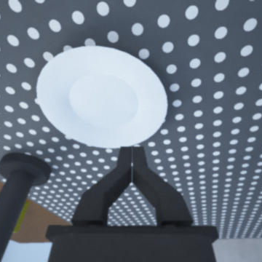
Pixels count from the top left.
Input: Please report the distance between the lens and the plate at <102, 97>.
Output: 22.6 cm
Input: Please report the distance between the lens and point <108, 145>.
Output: 27.9 cm
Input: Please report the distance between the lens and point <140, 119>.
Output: 24.5 cm
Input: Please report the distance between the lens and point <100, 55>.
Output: 17.8 cm
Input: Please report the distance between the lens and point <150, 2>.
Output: 15.6 cm
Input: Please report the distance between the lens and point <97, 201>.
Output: 9.9 cm
